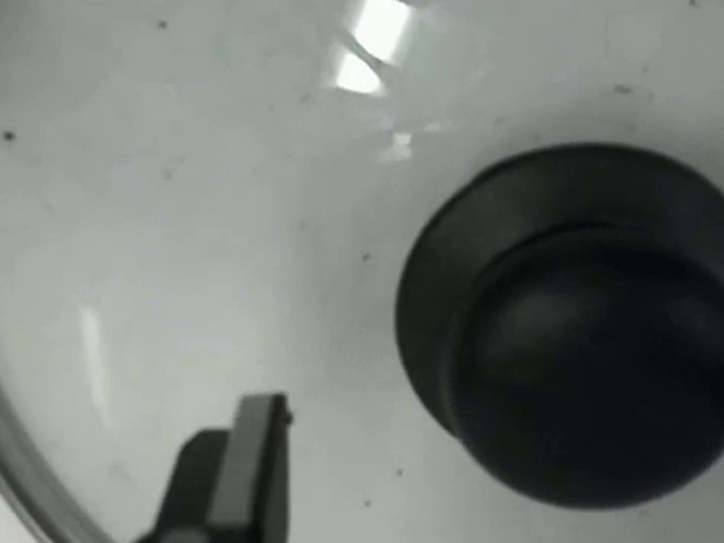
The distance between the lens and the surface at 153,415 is 23.5 centimetres.
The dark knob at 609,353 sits 17.6 centimetres from the camera.
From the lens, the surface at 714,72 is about 19.8 centimetres away.
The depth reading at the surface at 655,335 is 17.5 centimetres.
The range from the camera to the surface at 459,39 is 19.8 centimetres.
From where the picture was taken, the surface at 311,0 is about 19.8 centimetres away.
